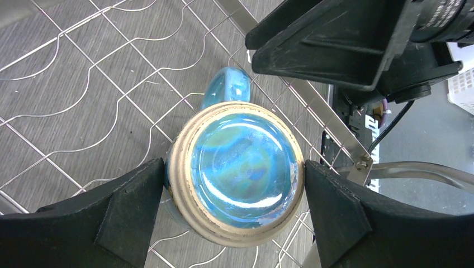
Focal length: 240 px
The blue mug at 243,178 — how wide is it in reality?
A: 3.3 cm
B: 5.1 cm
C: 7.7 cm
C
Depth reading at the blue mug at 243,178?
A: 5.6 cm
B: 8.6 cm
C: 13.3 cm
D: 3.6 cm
C
